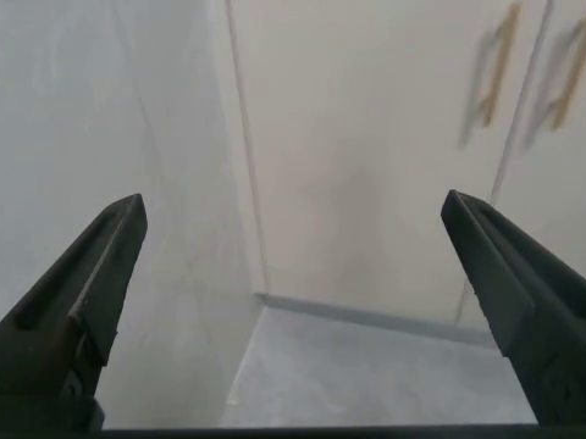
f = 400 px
Operator: Looking at this photo, what's the depth of the cabinet doors at [368, 159] in mm?
Robot: Approximately 672 mm.
Operator: please estimate depth for the surface at [342, 217]
Give it in mm.
Robot: Approximately 758 mm.
Operator: Any idea how far the cabinet doors at [368, 159] is from the surface at [434, 171] in mm?
Robot: Approximately 106 mm.
Operator: Are the camera and the surface at [578, 55] separated by more than 300 mm?
Robot: Yep.
Operator: Between the surface at [578, 55] and the surface at [18, 222], how far is it in mm?
Robot: Approximately 661 mm.
